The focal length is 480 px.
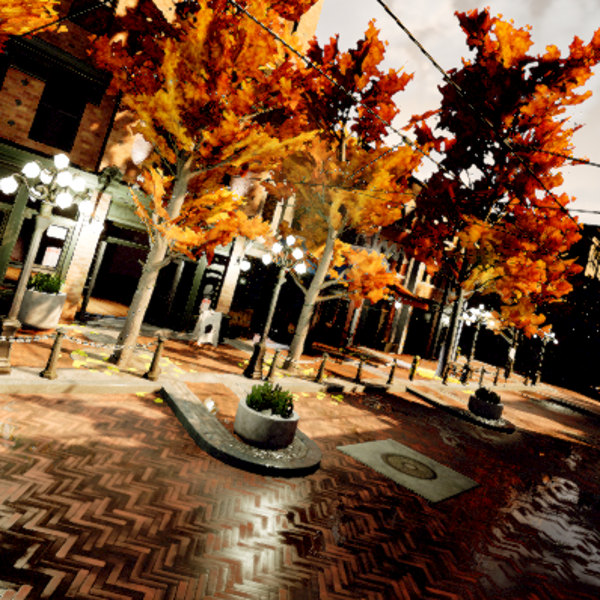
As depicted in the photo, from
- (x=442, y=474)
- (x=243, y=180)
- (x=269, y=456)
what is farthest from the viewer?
(x=243, y=180)

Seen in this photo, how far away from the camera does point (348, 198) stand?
1332 cm

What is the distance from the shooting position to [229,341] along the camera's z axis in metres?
16.7

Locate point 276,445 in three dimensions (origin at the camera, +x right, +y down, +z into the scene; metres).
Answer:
(-0.36, 2.21, 7.99)

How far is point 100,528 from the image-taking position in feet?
17.2

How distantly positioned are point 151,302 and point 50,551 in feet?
36.9

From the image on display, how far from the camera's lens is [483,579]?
6369 millimetres

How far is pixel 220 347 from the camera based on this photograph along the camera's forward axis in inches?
607

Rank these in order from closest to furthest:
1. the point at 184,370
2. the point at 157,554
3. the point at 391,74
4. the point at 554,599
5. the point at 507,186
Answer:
the point at 157,554 → the point at 554,599 → the point at 184,370 → the point at 391,74 → the point at 507,186

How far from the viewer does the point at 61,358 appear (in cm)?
991

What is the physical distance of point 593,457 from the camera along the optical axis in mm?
15154

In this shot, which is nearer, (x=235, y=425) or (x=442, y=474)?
(x=235, y=425)

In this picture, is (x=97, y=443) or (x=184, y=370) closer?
(x=97, y=443)

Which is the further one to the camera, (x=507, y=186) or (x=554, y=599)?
(x=507, y=186)

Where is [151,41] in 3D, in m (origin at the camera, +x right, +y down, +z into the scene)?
(-3.44, -6.01, 10.46)

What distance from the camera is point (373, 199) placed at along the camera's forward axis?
13498 millimetres

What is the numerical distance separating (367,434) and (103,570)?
7077mm

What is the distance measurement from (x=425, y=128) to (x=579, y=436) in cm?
1583

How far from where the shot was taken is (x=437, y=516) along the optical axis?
25.6 ft

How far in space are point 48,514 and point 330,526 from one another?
3.29 metres

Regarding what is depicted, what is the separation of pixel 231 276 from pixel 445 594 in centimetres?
1181

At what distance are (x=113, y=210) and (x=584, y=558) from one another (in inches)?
487

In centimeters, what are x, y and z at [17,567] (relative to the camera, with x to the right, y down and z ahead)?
(-236, 218, 442)
